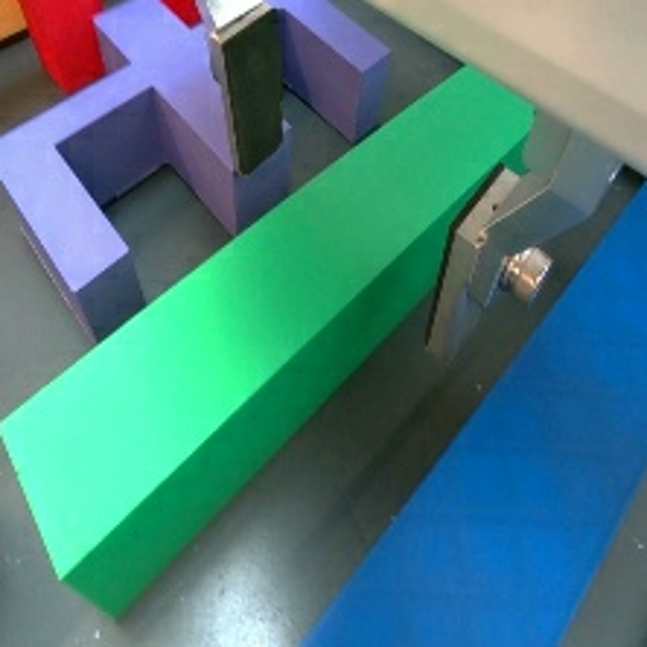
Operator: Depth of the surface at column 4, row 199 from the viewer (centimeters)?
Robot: 19.7 cm
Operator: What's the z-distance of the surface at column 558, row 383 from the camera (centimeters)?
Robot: 12.3 cm
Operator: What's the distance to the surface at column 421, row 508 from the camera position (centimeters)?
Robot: 10.6 cm
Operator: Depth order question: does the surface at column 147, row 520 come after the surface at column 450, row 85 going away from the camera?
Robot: no
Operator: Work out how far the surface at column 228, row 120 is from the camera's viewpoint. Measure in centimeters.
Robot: 16.3 cm
